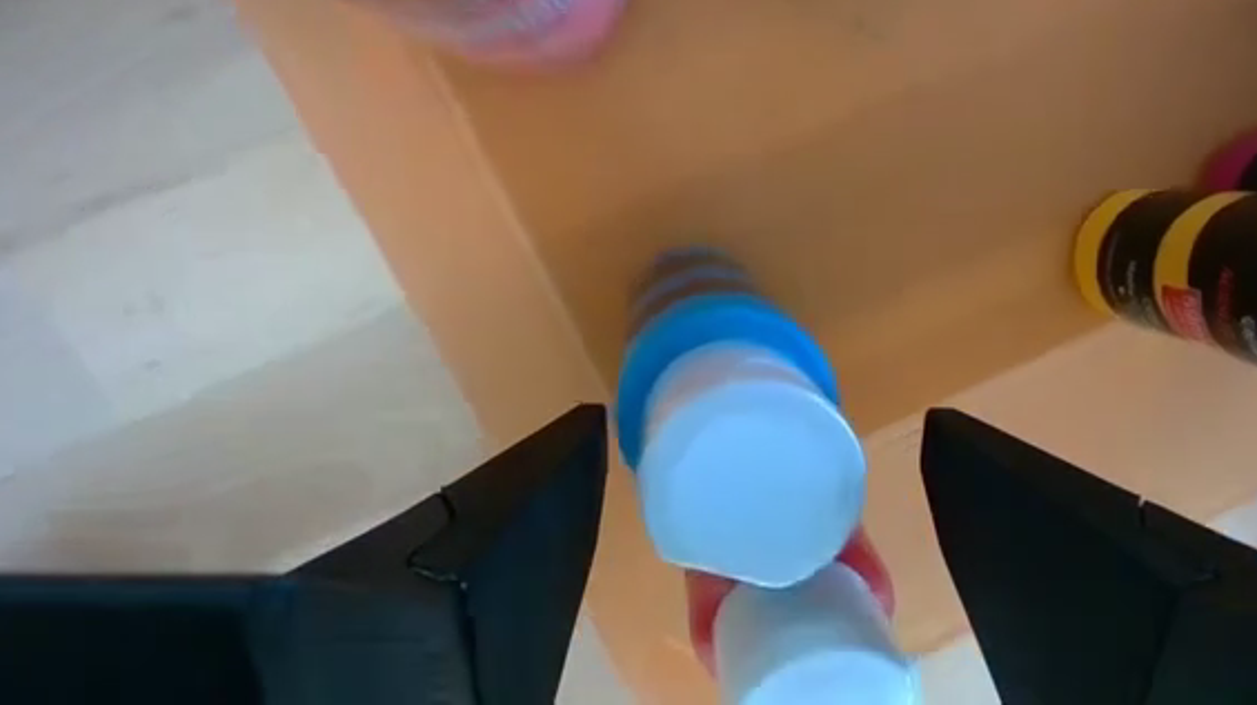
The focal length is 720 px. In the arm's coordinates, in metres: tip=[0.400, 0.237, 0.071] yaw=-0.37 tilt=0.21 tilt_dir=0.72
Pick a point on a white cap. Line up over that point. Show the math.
White cap: pixel (750, 470)
Where the gripper would land: (762, 437)
Error right in the picture ≈ -0.006 m
Error up in the picture ≈ 0.005 m, ignoring height (the point only appears below the landing spot because of the viewpoint)
Picture right, in the arm's axes = (cos(yaw), sin(yaw)) = (cos(-0.37), sin(-0.37)) = (0.932, -0.362)
Picture up, in the arm's axes = (-sin(yaw), cos(yaw)) = (0.362, 0.932)
Move = error right × picture right + error up × picture up = -0.006 × (0.932, -0.362) + 0.005 × (0.362, 0.932) = (-0.004, 0.007) m
New position = tip + move = (0.400, 0.237) + (-0.004, 0.007) = (0.396, 0.244) m
Distance to move = √((-0.004)² + 0.007²) = 0.008 m
Lined up already (within 0.02 m)? 0.008 < 0.02, so yes
